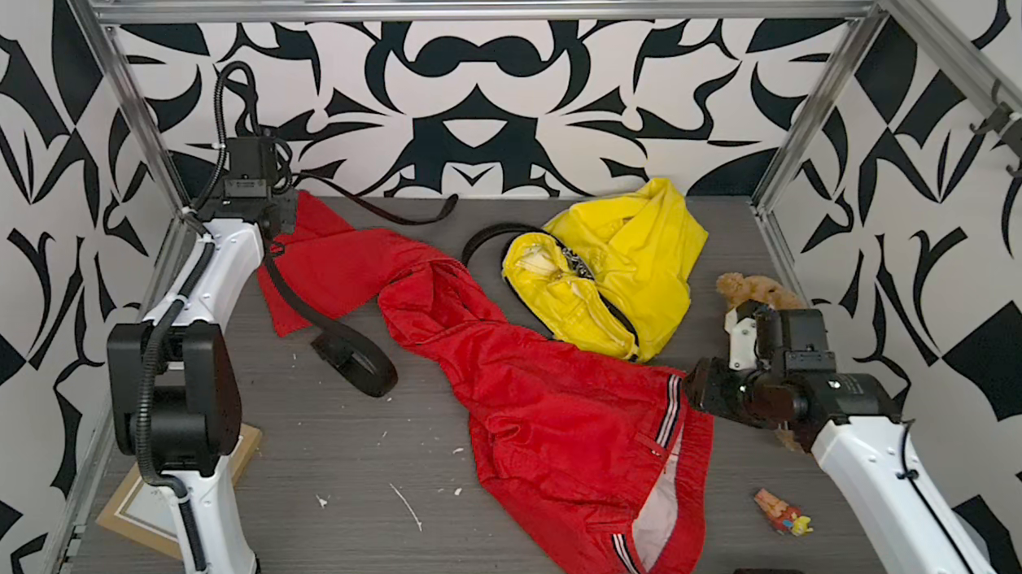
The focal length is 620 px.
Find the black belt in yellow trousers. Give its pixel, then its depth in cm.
(474, 241), 113.2 cm
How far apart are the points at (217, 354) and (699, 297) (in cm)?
83.8
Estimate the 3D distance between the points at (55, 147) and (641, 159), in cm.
99.4
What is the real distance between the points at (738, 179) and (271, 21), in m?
0.93
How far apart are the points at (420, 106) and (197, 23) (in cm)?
38.3
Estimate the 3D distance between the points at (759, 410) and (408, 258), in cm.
60.1
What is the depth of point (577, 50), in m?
1.02
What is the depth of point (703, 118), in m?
1.13
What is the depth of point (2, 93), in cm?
77.6
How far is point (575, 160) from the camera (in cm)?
119.7
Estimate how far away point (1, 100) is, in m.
0.78
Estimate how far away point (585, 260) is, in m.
1.08
